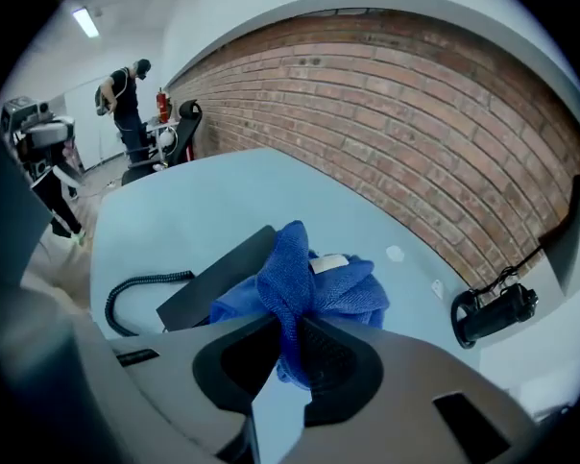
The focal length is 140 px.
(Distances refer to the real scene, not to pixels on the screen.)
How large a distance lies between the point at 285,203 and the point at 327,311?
1.113ft

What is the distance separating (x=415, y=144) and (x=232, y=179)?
0.59 m

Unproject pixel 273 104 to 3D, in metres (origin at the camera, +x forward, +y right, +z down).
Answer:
(0.613, -0.089, -0.660)

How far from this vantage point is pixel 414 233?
0.43 m

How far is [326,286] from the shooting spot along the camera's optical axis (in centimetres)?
10.2

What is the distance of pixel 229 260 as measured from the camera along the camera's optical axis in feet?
0.50

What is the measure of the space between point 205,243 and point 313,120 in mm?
612

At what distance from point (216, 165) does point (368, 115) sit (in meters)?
0.58

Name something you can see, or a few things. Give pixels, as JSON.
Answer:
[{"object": "coiled cord", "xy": [150, 277]}]

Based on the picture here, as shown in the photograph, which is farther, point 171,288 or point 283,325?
point 171,288

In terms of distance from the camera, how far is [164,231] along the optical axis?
26.6cm

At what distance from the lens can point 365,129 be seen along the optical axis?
1.339ft

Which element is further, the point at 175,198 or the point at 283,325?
the point at 175,198

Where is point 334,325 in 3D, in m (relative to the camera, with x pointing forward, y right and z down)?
(0.075, 0.027, 0.056)

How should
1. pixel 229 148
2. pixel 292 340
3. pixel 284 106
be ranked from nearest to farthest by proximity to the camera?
1. pixel 292 340
2. pixel 284 106
3. pixel 229 148

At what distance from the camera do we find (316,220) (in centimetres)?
37.4

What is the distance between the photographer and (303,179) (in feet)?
1.73

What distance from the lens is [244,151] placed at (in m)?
0.66
